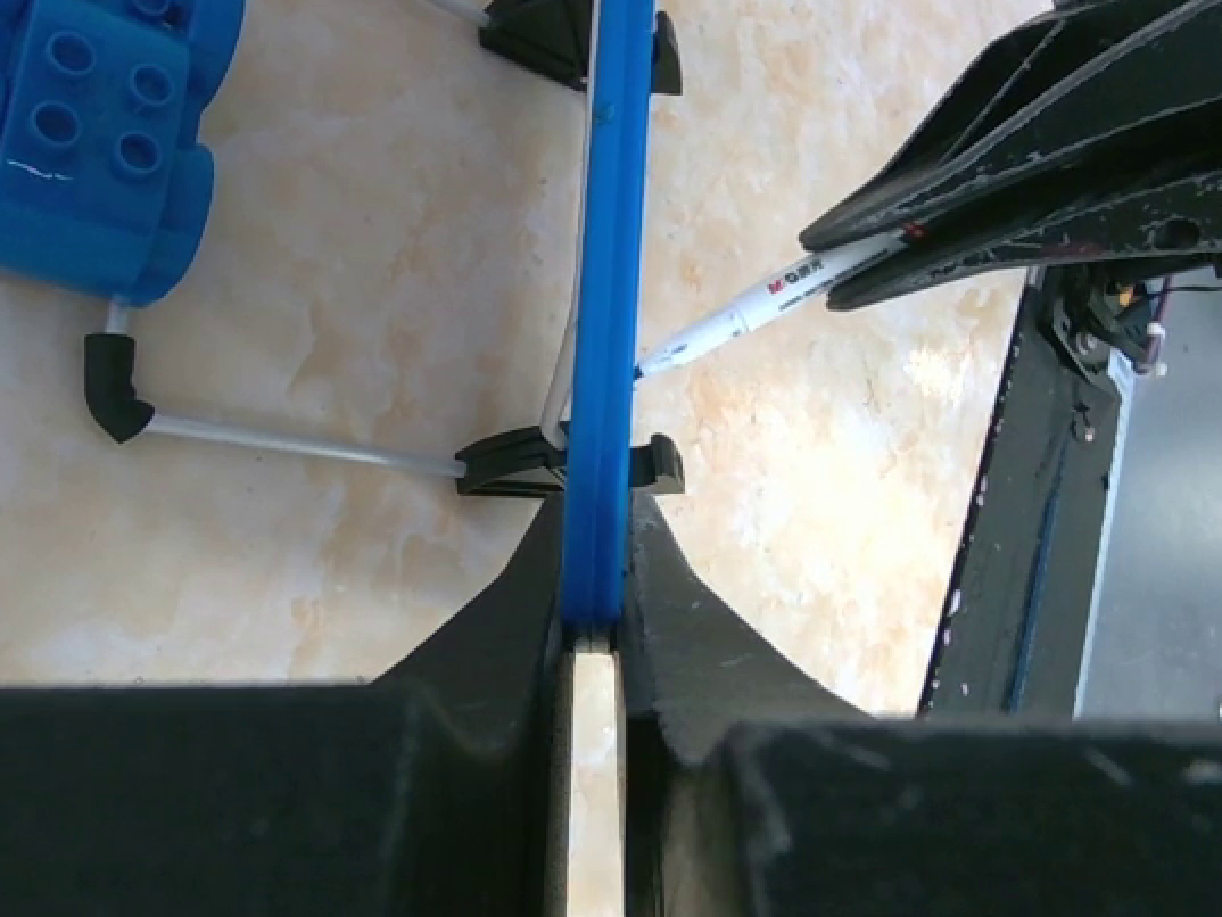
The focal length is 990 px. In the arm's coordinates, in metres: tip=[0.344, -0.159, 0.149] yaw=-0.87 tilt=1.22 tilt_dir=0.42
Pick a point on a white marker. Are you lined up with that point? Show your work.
White marker: pixel (834, 265)
Where the gripper would land if it went straight down: (274, 567)
Gap right in the picture ≈ 0.097 m
Gap up in the picture ≈ 0.074 m
Picture right, in the arm's axes = (cos(yaw), sin(yaw)) = (cos(-0.87), sin(-0.87)) = (0.645, -0.764)
Picture up, in the arm's axes = (-sin(yaw), cos(yaw)) = (0.764, 0.645)
Move = gap right × picture right + gap up × picture up = 0.097 × (0.645, -0.764) + 0.074 × (0.764, 0.645) = (0.119, -0.026) m
New position = tip + move = (0.344, -0.159) + (0.119, -0.026) = (0.463, -0.185) m
Length of the move = √(0.119² + (-0.026)²) = 0.122 m
Lined up (within 0.02 m)? 0.122 ≥ 0.02, so no
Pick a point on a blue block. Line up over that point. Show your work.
Blue block: pixel (62, 167)
Where the gripper would land if it went straight down: (274, 567)
Gap right in the picture ≈ -0.067 m
Gap up in the picture ≈ 0.076 m
Picture right, in the arm's axes = (cos(yaw), sin(yaw)) = (cos(-0.87), sin(-0.87)) = (0.645, -0.764)
Picture up, in the arm's axes = (-sin(yaw), cos(yaw)) = (0.764, 0.645)
Move = gap right × picture right + gap up × picture up = -0.067 × (0.645, -0.764) + 0.076 × (0.764, 0.645) = (0.015, 0.100) m
New position = tip + move = (0.344, -0.159) + (0.015, 0.100) = (0.359, -0.059) m
Length of the move = √(0.015² + 0.100²) = 0.101 m
Lined up before the move (within 0.02 m)? 0.101 ≥ 0.02, so no
